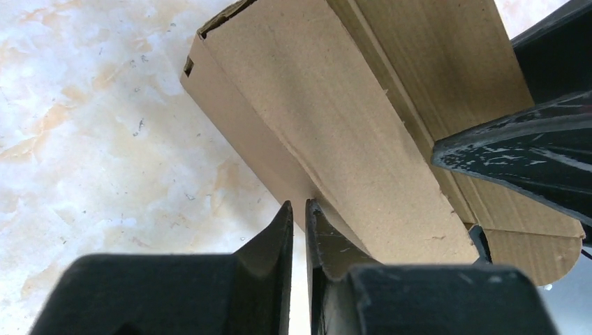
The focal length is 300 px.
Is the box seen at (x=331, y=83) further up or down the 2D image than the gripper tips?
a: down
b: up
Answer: b
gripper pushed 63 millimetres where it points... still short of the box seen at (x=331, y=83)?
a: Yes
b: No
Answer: b
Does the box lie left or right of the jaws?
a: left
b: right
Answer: b
